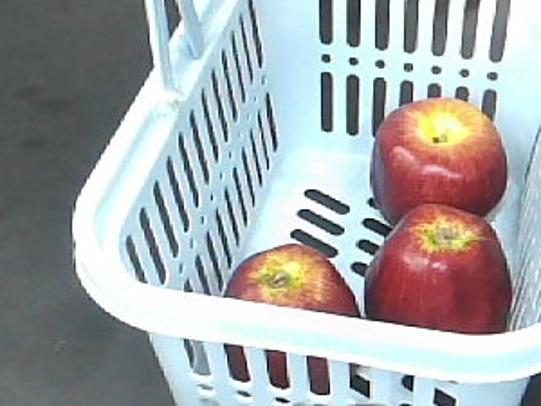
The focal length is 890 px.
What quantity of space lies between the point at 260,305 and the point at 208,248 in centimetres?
17.2

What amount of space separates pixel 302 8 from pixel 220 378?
0.760ft

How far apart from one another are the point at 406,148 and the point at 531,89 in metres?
0.079

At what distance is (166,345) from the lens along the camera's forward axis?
1.128 ft

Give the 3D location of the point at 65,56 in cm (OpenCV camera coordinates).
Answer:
(-14.5, -10.4, 66.3)

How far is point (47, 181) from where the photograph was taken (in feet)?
1.855

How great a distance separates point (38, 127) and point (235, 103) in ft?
0.632

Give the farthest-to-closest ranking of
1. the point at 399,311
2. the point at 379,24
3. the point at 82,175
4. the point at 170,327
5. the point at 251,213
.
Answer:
the point at 379,24, the point at 82,175, the point at 251,213, the point at 399,311, the point at 170,327

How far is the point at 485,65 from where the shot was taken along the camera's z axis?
49.5cm

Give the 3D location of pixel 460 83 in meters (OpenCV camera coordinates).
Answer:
(0.110, -0.068, 0.506)

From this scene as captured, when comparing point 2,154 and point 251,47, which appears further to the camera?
point 2,154

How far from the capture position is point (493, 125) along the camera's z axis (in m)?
0.479

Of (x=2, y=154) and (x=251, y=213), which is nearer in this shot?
(x=251, y=213)

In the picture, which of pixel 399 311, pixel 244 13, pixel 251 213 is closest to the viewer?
pixel 399 311

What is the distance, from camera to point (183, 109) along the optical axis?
391mm

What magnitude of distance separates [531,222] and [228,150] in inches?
6.17

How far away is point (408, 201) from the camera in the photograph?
46.4cm

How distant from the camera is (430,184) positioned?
456mm

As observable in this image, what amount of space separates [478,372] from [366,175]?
276mm

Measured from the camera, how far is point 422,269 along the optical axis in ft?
1.299

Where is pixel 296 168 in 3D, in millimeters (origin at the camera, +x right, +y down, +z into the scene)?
(17, -21, 549)

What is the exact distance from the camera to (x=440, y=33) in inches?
25.38

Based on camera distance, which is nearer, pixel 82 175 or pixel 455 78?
pixel 455 78
